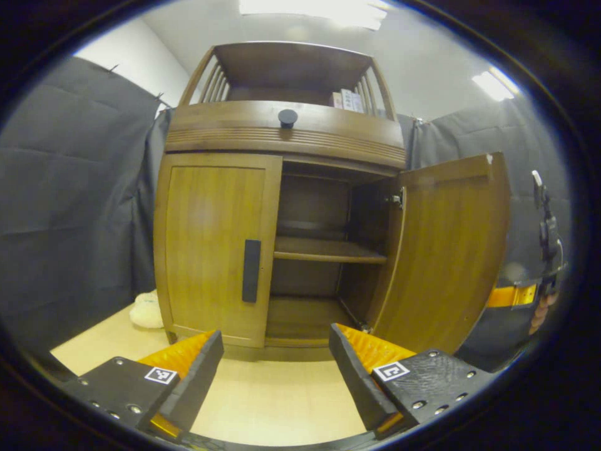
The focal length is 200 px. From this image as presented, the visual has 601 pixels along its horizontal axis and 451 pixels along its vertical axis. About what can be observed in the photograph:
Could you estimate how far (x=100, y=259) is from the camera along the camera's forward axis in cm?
64.3

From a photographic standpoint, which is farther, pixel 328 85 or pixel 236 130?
pixel 328 85

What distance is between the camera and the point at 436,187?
291mm

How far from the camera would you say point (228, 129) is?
395 mm

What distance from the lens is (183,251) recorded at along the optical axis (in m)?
0.39

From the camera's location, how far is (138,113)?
0.80m

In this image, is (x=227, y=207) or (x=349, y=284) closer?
(x=227, y=207)

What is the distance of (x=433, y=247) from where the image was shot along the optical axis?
0.956 feet

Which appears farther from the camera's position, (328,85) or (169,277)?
(328,85)

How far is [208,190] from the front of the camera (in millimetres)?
388

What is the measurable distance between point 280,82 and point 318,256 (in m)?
0.84

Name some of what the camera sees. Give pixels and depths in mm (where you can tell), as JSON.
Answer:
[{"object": "wooden shoe cabinet", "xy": [284, 134], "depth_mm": 406}, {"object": "inner shelf", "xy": [328, 250]}, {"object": "black vertical handle", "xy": [251, 270], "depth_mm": 396}]

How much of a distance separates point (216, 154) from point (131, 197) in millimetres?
965

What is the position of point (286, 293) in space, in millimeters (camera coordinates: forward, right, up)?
(781, -51, -318)

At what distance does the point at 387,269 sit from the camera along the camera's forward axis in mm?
428

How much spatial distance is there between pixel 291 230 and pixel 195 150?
0.49m

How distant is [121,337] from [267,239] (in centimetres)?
57.7

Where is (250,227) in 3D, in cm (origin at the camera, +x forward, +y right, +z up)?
(40.6, -10.4, -0.4)
